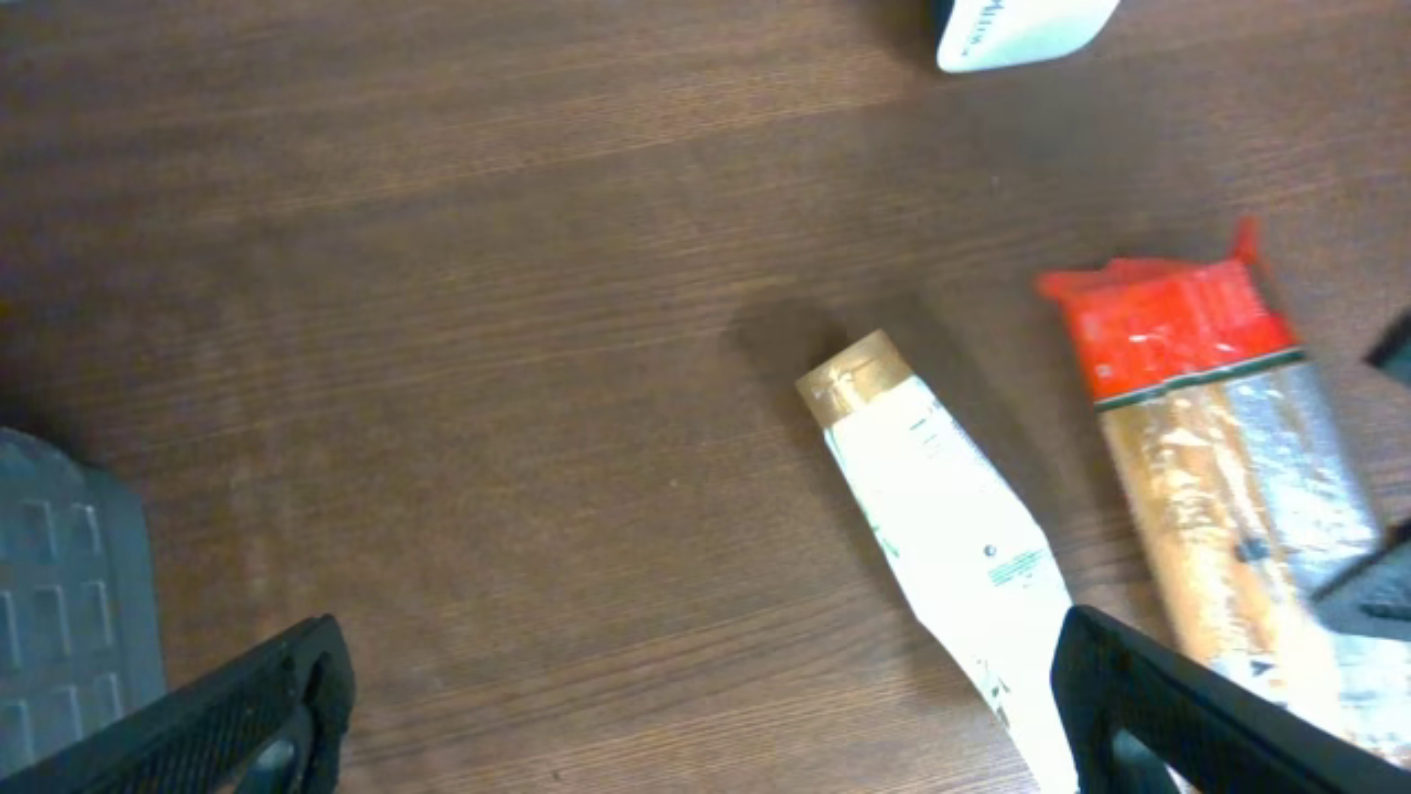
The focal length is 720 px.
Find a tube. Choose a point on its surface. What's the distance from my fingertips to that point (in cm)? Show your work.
Where the fingertips would meet: pixel (701, 652), depth: about 9.5 cm
Tube: pixel (957, 532), depth: about 30.6 cm
Forward = object depth - fingertip depth = 30.6 - 9.5 = 21.1 cm
Right of the fingertips: about 10.8 cm
Down from the fingertips: about 2.4 cm
Straight-line distance = sqrt(forward^2 + right^2 + down^2) = sqrt(21.1^2 + 10.8^2 + 2.4^2) = 23.8 cm
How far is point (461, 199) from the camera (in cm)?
36.9
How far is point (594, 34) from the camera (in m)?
0.387
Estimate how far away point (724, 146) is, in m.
0.377
